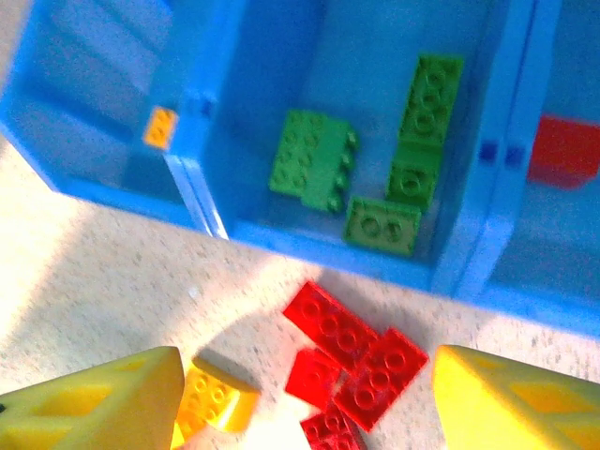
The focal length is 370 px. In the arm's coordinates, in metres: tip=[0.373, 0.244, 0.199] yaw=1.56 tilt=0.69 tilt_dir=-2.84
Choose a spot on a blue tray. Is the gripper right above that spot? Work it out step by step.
Blue tray: at (196, 179)
Going straight down, the gripper lands at: (366, 325)
Error right in the image ≈ -0.082 m
Error up in the image ≈ 0.083 m
Image right, in the arm's axes = (cos(yaw), sin(yaw)) = (cos(1.56), sin(1.56)) = (0.011, 1.000)
Image up, in the arm's axes = (-sin(yaw), cos(yaw)) = (-1.000, 0.011)
Move = error right × image right + error up × image up = -0.082 × (0.011, 1.000) + 0.083 × (-1.000, 0.011) = (-0.084, -0.081) m
New position = tip + move = (0.373, 0.244) + (-0.084, -0.081) = (0.289, 0.163) m
Distance to move = √((-0.084)² + (-0.081)²) = 0.117 m
Lined up (within 0.02 m)? 0.117 ≥ 0.02, so no
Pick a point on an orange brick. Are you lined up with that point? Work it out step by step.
Orange brick: at (161, 126)
Going straight down, the gripper lands at: (366, 325)
Error right in the image ≈ -0.166 m
Error up in the image ≈ 0.165 m
Image right, in the arm's axes = (cos(yaw), sin(yaw)) = (cos(1.56), sin(1.56)) = (0.011, 1.000)
Image up, in the arm's axes = (-sin(yaw), cos(yaw)) = (-1.000, 0.011)
Move = error right × image right + error up × image up = -0.166 × (0.011, 1.000) + 0.165 × (-1.000, 0.011) = (-0.167, -0.164) m
New position = tip + move = (0.373, 0.244) + (-0.167, -0.164) = (0.206, 0.080) m
Distance to move = √((-0.167)² + (-0.164)²) = 0.234 m
Lined up (within 0.02 m)? 0.234 ≥ 0.02, so no
